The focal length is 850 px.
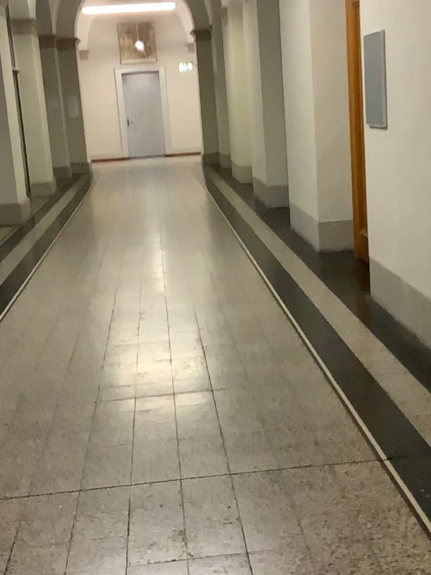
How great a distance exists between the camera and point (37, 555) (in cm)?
292

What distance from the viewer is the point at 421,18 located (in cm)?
449

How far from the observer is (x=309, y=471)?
3.42m

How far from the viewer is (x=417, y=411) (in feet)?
12.9

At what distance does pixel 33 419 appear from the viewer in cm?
417

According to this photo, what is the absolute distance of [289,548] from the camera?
286 cm

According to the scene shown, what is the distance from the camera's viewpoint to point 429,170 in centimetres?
464

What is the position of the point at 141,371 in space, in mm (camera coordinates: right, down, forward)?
(-413, 466, 4782)

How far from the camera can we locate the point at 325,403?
13.5ft

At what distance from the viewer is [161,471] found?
11.5 feet
